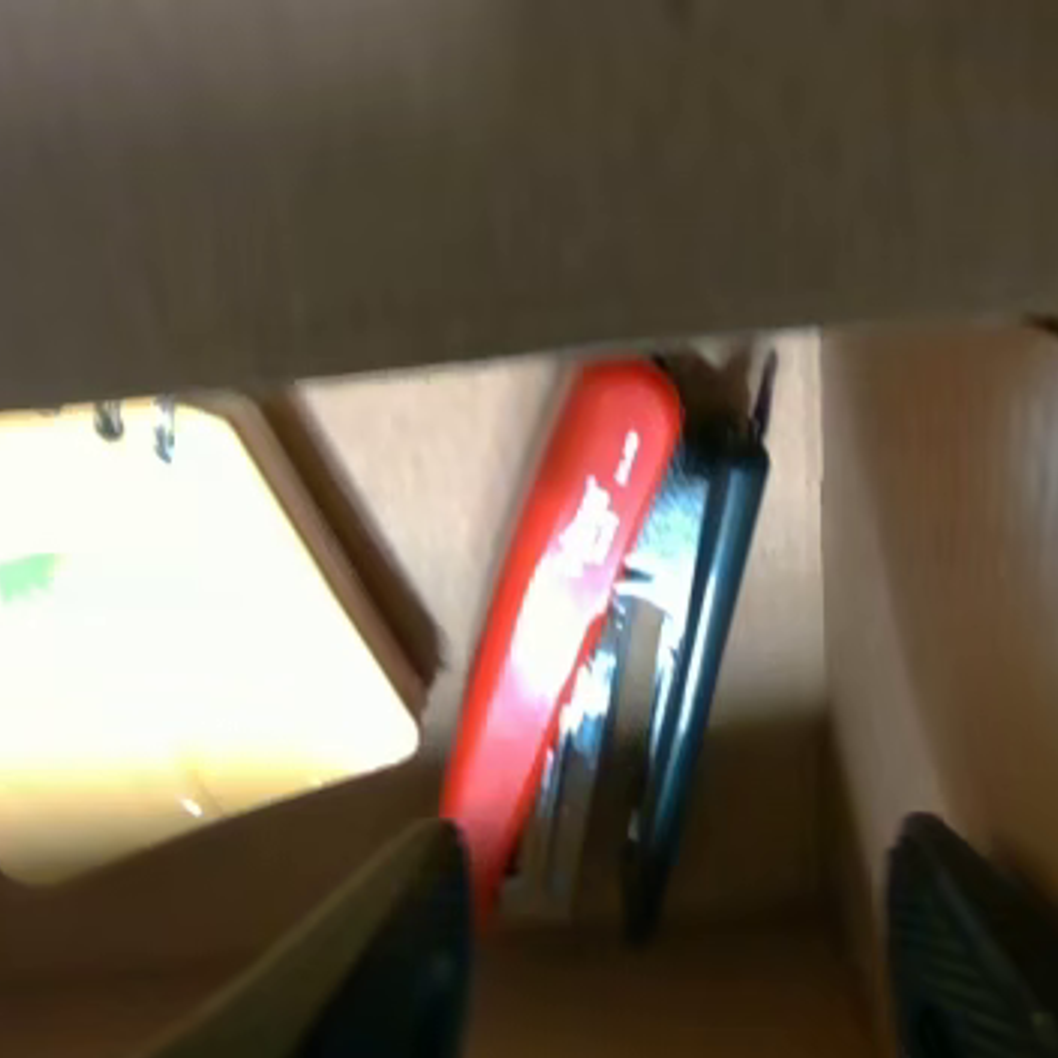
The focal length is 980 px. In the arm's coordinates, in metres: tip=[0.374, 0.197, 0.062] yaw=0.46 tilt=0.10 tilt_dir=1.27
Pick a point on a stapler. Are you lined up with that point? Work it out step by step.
Stapler: at (650, 482)
Going straight down, the gripper lands at: (647, 645)
Offset right in the image ≈ 0.001 m
Offset up in the image ≈ 0.026 m
Image right, in the arm's axes = (cos(yaw), sin(yaw)) = (cos(0.46), sin(0.46)) = (0.896, 0.444)
Image up, in the arm's axes = (-sin(yaw), cos(yaw)) = (-0.444, 0.896)
Move = offset right × image right + offset up × image up = 0.001 × (0.896, 0.444) + 0.026 × (-0.444, 0.896) = (-0.011, 0.024) m
Goal = tip + move = (0.374, 0.197) + (-0.011, 0.024) = (0.363, 0.221) m
Distance to move = √((-0.011)² + 0.024²) = 0.026 m
Lined up (within 0.02 m)? 0.026 ≥ 0.02, so no
